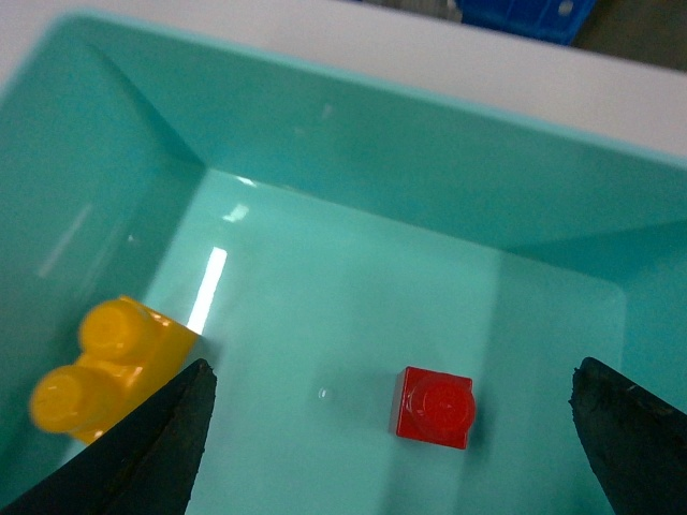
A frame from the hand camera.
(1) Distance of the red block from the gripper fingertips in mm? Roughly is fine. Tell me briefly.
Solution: Approximately 87mm.
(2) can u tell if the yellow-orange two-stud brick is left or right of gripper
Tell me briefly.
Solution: Looks like left.
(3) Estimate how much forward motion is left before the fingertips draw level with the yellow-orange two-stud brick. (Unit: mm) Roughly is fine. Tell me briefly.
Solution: 65mm ahead.
